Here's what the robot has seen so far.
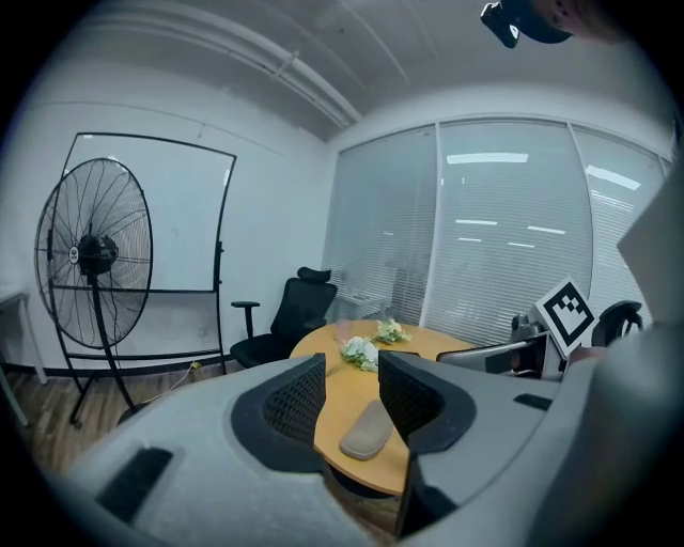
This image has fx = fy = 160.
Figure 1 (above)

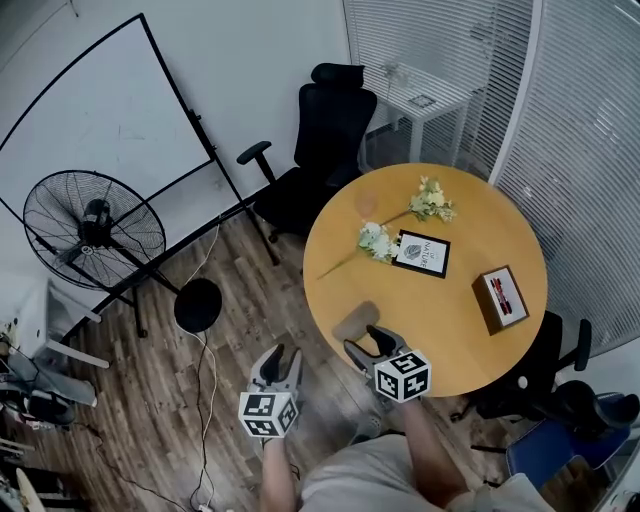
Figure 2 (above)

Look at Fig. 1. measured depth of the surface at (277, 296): 153.5 centimeters
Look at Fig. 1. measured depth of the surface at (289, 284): 149.8 centimeters
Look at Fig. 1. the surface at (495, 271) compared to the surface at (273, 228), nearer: the surface at (495, 271)
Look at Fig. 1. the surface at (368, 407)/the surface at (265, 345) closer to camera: the surface at (368, 407)
